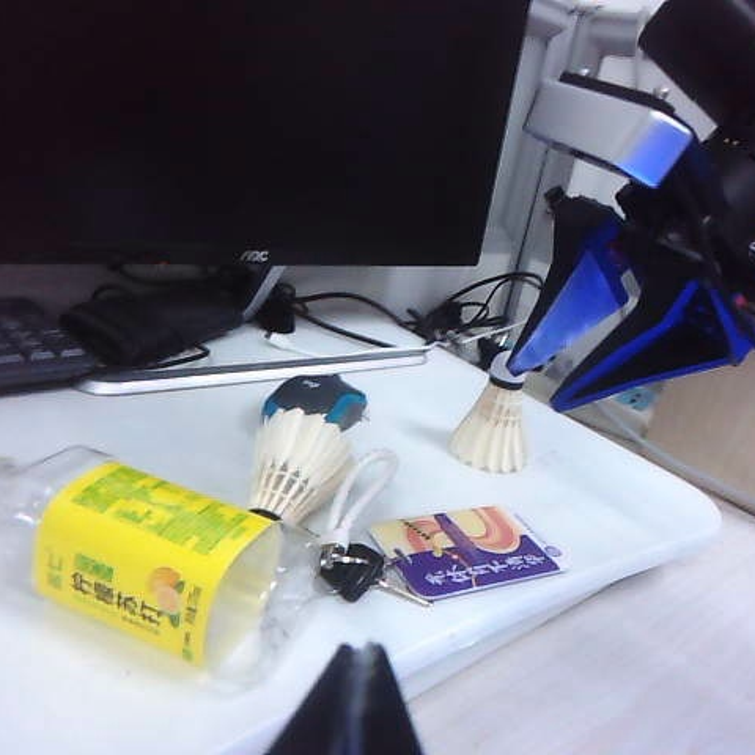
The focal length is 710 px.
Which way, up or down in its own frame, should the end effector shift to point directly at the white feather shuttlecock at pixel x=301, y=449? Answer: In the tool frame, pointing straight at the white feather shuttlecock at pixel x=301, y=449 requires the gripper to move down.
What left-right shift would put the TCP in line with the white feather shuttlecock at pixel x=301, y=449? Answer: For the white feather shuttlecock at pixel x=301, y=449: 0.067 m left.
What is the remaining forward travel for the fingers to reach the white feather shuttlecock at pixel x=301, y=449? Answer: About 0.259 m.
